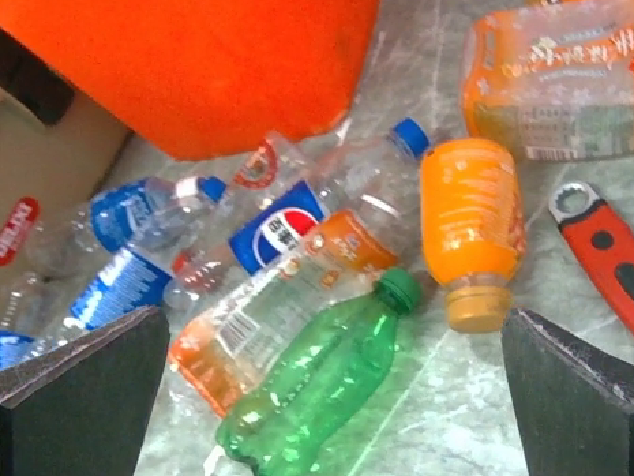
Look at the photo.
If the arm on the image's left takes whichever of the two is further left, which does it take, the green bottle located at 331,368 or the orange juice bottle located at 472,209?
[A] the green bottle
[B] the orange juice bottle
A
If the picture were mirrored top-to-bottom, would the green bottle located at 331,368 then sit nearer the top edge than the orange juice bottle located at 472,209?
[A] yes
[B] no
A
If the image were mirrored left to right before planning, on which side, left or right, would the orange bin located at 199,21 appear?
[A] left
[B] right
B
